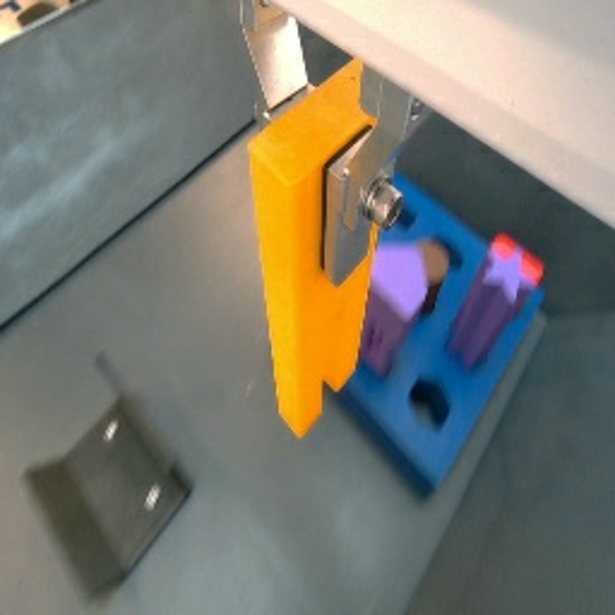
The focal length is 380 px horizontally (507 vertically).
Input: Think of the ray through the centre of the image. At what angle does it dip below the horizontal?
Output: 57°
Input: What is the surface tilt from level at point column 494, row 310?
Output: 89°
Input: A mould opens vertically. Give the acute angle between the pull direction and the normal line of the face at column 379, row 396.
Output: 1°
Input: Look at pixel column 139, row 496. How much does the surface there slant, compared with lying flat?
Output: 1°
